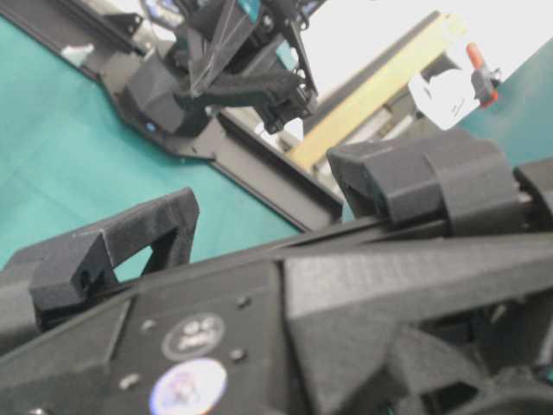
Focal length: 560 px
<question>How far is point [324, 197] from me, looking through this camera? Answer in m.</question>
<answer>1.062</answer>
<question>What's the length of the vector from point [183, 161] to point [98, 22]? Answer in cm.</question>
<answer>26.8</answer>
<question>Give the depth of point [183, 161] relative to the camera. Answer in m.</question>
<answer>0.833</answer>
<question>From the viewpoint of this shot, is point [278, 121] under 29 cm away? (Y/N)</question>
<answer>N.</answer>
